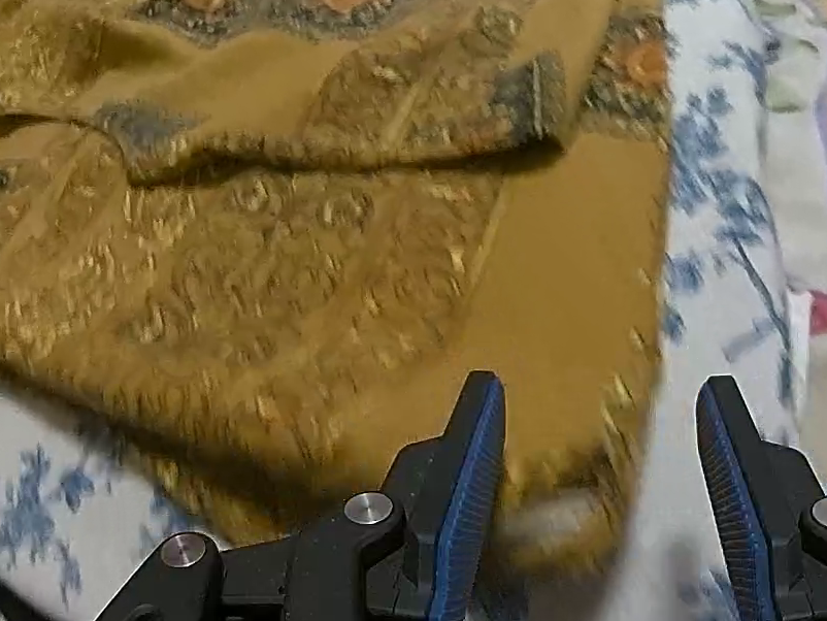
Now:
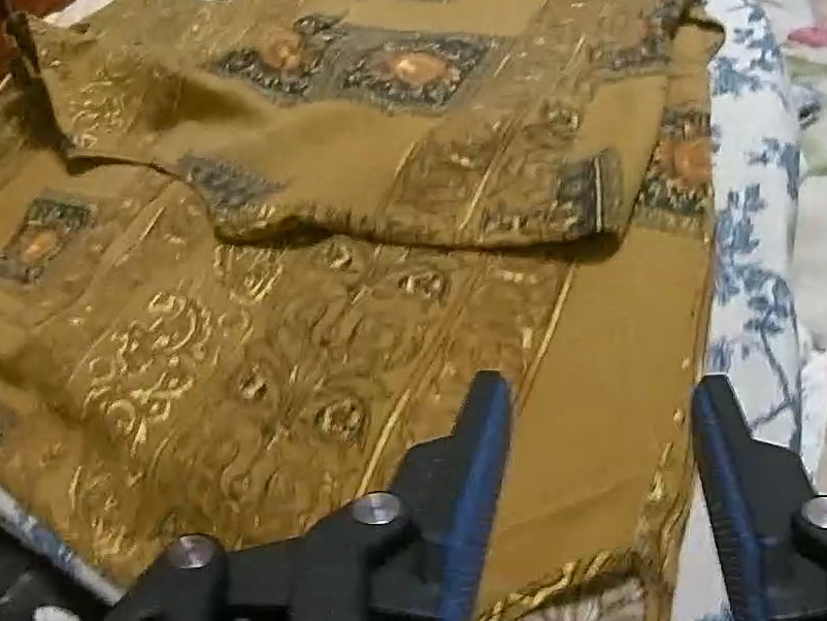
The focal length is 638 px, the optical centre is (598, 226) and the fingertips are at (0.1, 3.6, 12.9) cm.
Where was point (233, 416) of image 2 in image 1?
[129, 366]
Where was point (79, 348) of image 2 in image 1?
out of view
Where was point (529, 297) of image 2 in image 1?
[461, 214]
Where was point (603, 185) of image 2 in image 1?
[543, 87]
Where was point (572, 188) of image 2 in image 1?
[507, 92]
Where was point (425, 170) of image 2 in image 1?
[346, 86]
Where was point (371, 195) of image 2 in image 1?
[288, 119]
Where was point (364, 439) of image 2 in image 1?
[275, 385]
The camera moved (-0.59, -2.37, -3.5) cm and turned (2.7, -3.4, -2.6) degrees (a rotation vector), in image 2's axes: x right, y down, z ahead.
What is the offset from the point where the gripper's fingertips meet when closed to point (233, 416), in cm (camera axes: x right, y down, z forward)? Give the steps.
Same point in image 1: (129, 366)
Lens distortion: too large to triangulate
Estimated depth ~ 19.5 cm
Right of the camera ~ -13.1 cm
Down from the camera ~ 6.8 cm
Offset = (right, down, depth) - fingertips = (-13.1, 6.8, 19.5) - (0.1, 3.6, 12.9) = (-13.2, 3.2, 6.6) cm
Between the fingers? no
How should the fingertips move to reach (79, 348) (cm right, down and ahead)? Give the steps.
Same point in image 1: out of view, so can't triangulate
Estimated depth ~ 21.1 cm
Right of the camera ~ -23.2 cm
Down from the camera ~ 5.4 cm
Offset = (right, down, depth) - fingertips = (-23.2, 5.4, 21.1) - (0.1, 3.6, 12.9) = (-23.3, 1.8, 8.2) cm
Between the fingers? no
